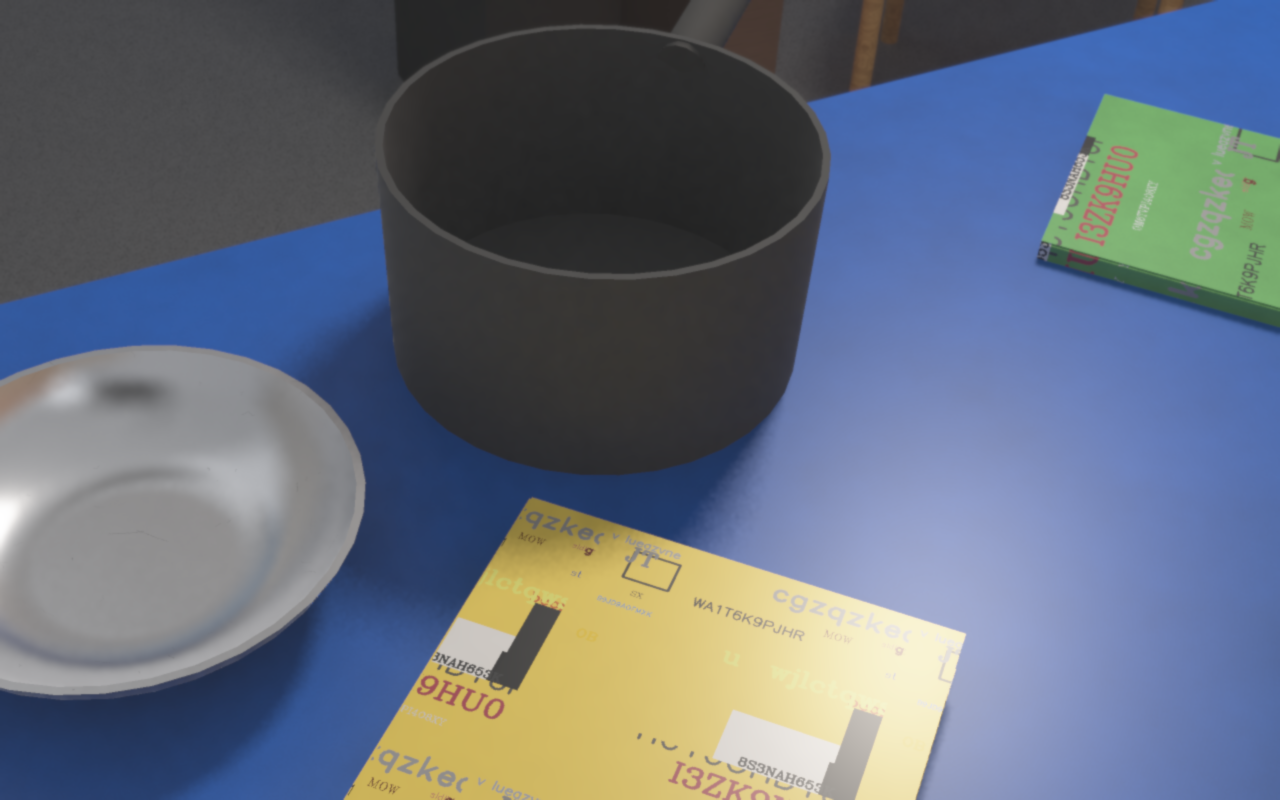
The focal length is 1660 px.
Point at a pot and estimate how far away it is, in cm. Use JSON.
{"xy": [600, 198], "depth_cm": 73.6}
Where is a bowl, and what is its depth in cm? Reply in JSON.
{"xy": [162, 516], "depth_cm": 59.2}
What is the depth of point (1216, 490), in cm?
63.6
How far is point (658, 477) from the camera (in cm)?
62.5
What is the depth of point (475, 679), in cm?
52.6
